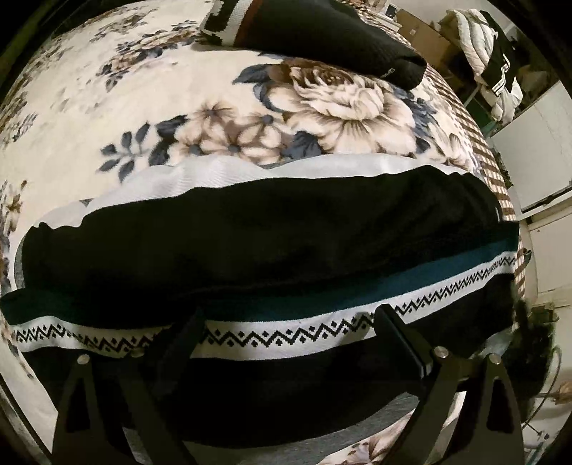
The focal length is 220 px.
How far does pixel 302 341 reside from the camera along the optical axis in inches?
4.68

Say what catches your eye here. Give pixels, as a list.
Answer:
- folded black sweater (271, 243)
- white cabinet (536, 150)
- floral blanket (89, 118)

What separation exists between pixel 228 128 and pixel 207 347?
17.7 centimetres

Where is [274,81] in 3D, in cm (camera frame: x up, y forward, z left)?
(18.6, 20.0, 1.7)

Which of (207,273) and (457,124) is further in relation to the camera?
(457,124)

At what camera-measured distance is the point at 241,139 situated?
175 mm

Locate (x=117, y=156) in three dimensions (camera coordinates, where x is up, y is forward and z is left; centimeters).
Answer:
(8.1, 14.5, 15.9)

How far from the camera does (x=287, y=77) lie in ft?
0.676

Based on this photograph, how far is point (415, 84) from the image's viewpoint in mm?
249

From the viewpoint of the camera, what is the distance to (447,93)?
0.330m

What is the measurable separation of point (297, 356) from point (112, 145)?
24.2cm

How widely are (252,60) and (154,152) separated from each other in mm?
177

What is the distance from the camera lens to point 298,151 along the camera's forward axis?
0.182 m

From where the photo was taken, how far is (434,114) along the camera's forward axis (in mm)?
264

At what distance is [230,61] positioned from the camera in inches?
7.84

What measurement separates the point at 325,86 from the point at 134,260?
10.45 inches

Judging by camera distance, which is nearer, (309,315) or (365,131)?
(309,315)

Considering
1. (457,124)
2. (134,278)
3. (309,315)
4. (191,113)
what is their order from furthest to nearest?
(457,124)
(191,113)
(309,315)
(134,278)
